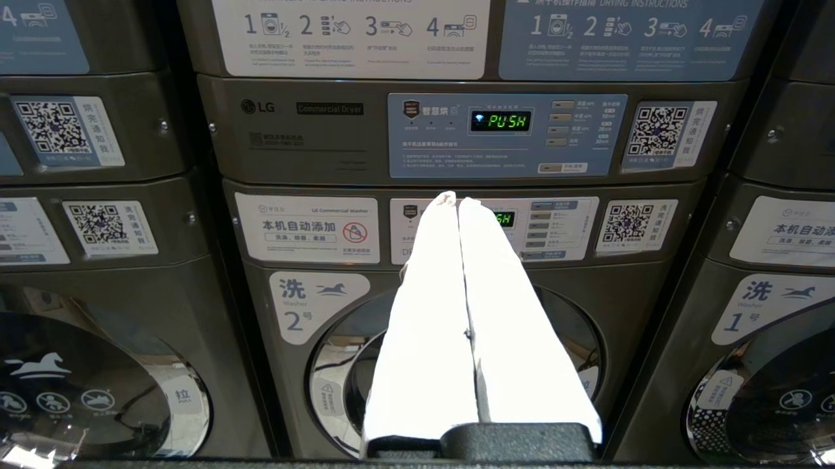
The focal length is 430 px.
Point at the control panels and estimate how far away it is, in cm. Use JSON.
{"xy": [508, 135], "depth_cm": 50.7}
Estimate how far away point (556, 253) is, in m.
0.608
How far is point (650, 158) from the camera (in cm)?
54.4
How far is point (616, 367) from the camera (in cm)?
77.8
